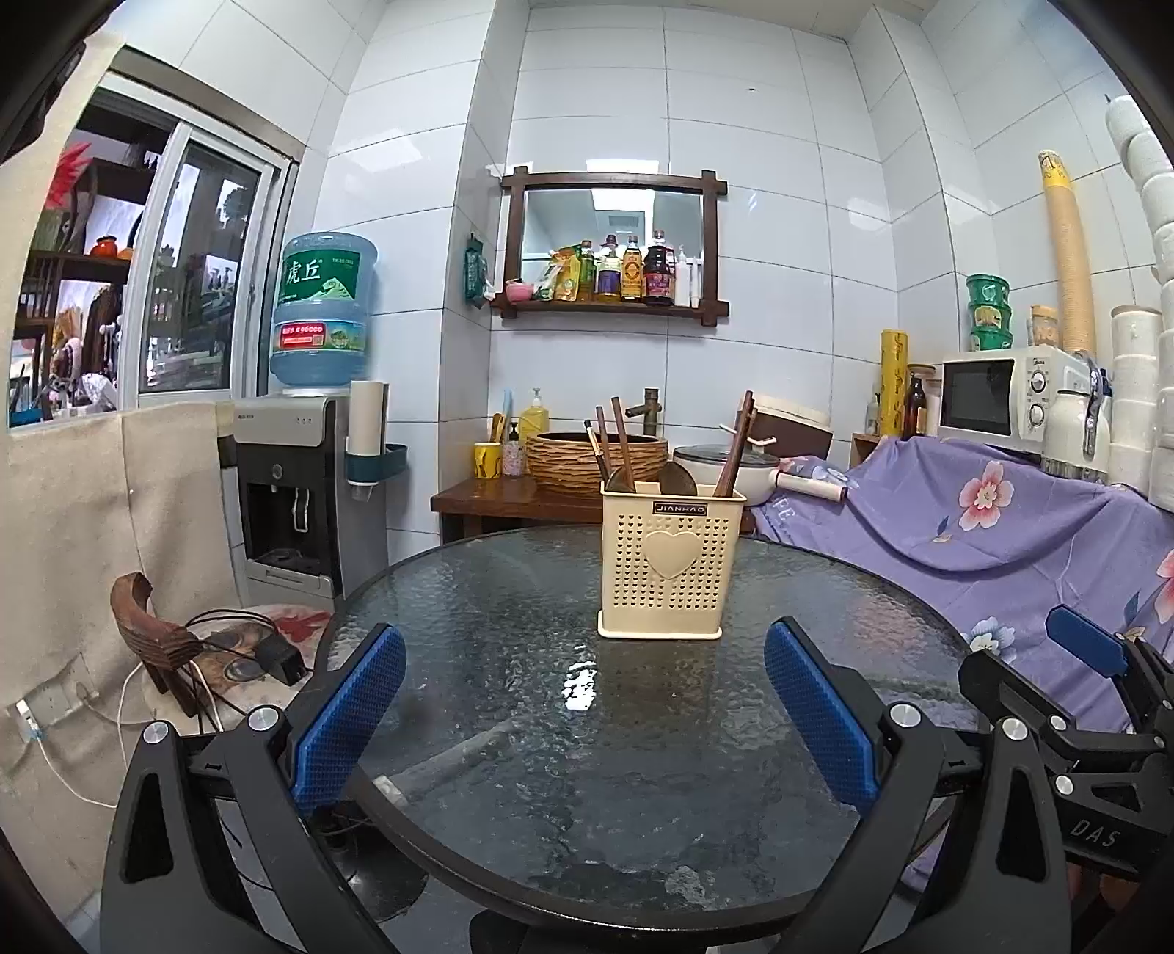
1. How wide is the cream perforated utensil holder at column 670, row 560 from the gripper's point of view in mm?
131
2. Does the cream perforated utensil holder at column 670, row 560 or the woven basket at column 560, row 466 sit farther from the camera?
woven basket
